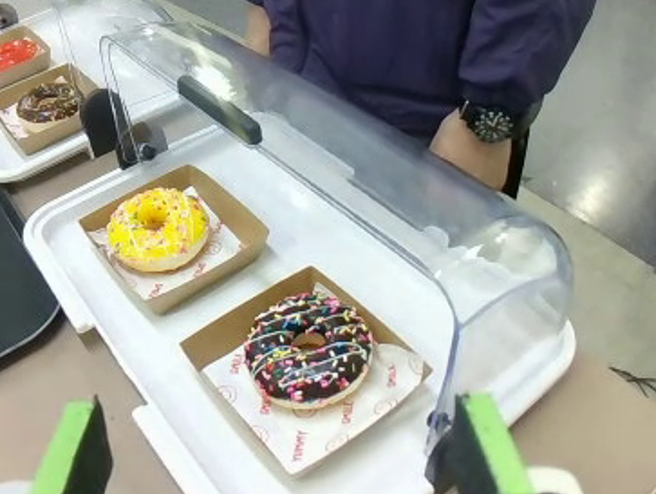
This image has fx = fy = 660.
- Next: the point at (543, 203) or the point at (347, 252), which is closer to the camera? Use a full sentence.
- When the point at (543, 203) and the point at (347, 252) are compared by distance to the camera, the closer is the point at (347, 252).
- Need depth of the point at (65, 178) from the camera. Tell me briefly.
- The depth of the point at (65, 178) is 0.695 meters.
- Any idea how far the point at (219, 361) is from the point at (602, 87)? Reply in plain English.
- Straight-line distance, the point at (219, 361) to the point at (602, 87): 2.062 meters.
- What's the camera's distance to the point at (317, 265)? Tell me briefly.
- The depth of the point at (317, 265) is 0.551 meters.
